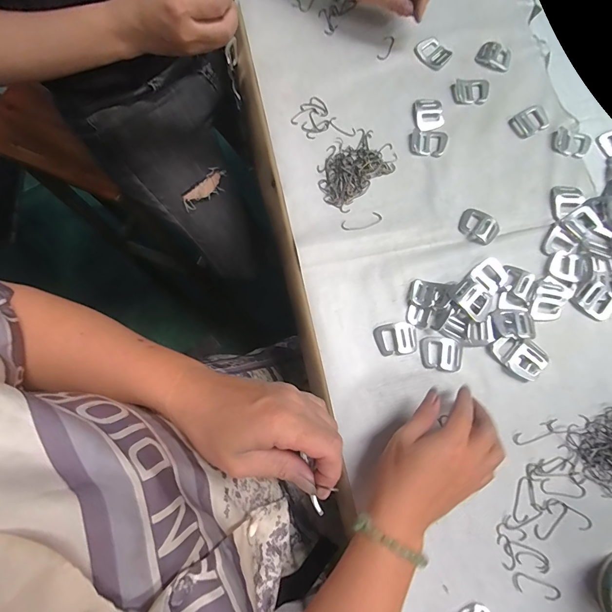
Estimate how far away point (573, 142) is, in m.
0.440
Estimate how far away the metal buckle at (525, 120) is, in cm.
45.2
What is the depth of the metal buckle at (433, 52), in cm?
47.1
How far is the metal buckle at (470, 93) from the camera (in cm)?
45.9
